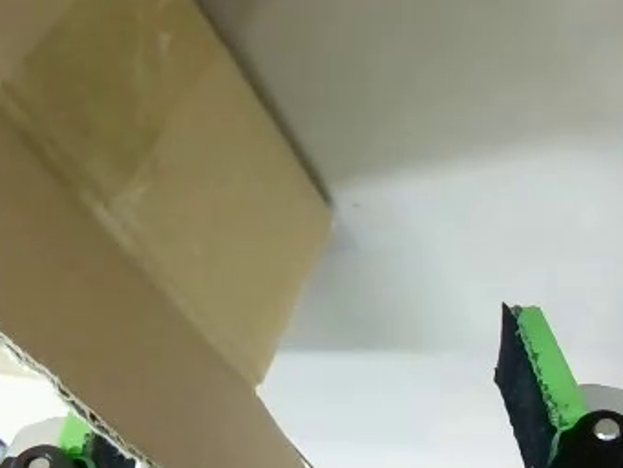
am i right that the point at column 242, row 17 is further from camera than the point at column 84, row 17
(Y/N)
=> Y
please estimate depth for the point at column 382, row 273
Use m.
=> 0.344 m
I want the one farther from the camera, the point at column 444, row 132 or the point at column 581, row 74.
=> the point at column 444, row 132
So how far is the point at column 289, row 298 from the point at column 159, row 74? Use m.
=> 0.108 m
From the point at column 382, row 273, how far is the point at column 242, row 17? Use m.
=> 0.155 m
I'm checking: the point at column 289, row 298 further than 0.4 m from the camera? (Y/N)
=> N
